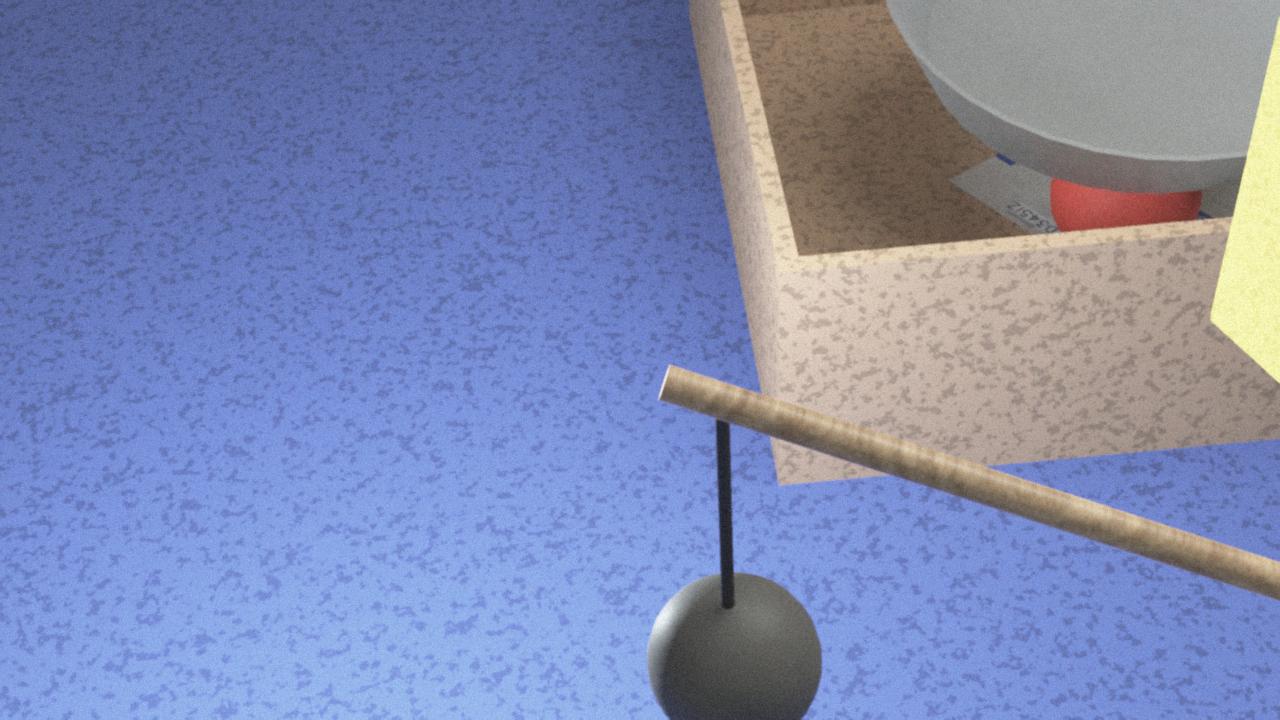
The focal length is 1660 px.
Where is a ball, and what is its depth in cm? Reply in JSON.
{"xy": [734, 653], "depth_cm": 25.3}
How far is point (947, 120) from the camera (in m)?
0.920
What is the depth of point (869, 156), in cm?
89.9
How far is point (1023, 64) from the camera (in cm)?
80.4
